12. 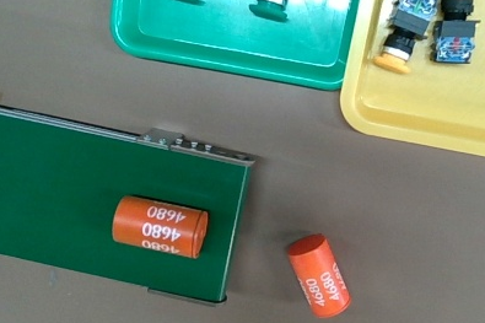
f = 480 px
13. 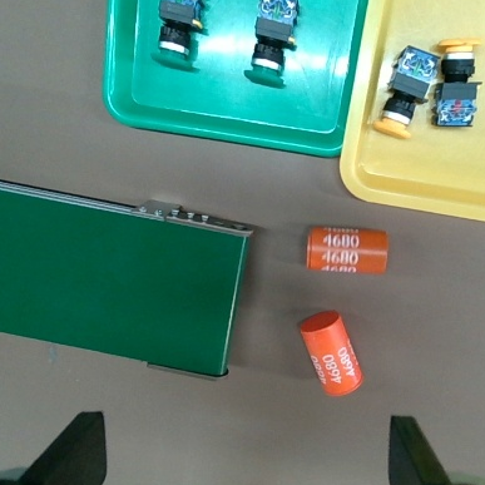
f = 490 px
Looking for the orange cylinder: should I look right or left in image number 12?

Left

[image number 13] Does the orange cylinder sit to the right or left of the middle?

Right

